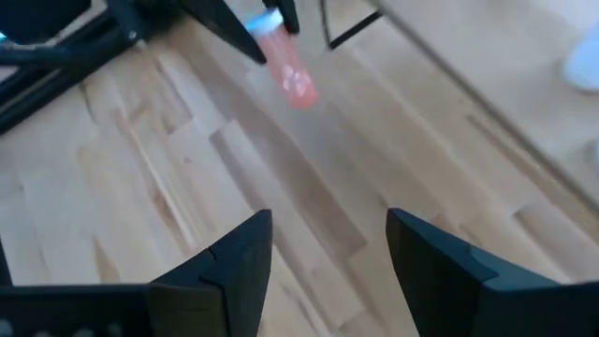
1. What's the depth of point (136, 172) in this frame?
~16 inches.
2. Given point (89, 312) and point (321, 67), return the one closer to the camera.
Point (89, 312).
3. checking depth order, point (82, 76) or point (530, 226) nearer the camera?
Point (530, 226).
